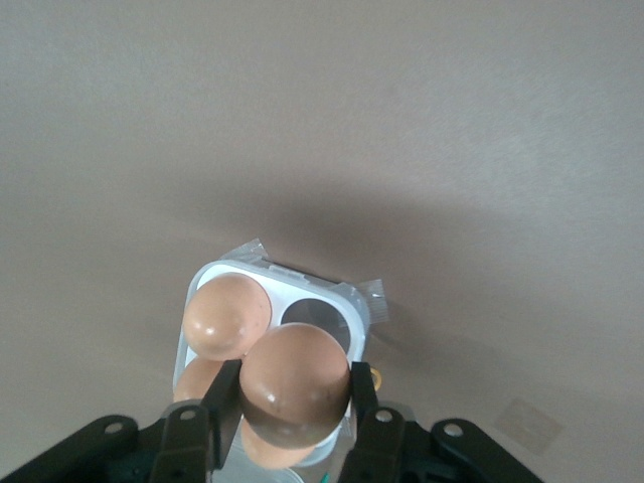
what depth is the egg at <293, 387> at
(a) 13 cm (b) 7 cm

a

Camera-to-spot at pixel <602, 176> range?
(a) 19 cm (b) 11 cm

a

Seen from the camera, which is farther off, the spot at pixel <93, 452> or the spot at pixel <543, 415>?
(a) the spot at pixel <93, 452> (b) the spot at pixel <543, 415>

b

